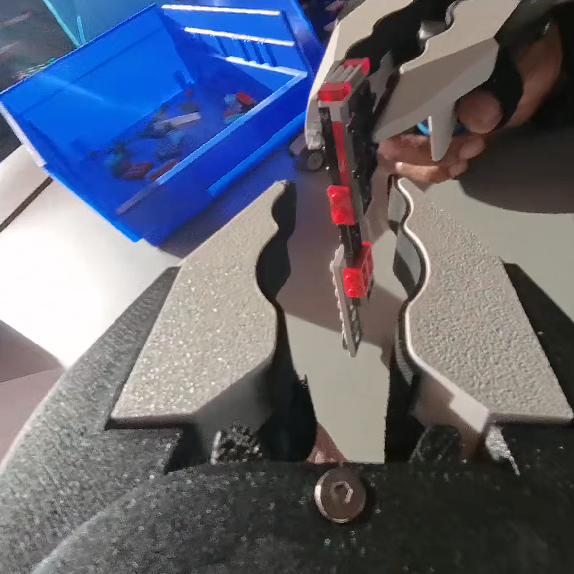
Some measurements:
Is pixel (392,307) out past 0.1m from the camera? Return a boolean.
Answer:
true
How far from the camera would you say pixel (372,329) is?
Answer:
approximately 22.5cm
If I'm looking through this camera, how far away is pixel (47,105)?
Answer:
approximately 47.8cm
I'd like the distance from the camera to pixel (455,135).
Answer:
approximately 21.7cm
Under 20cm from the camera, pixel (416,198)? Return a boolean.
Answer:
true
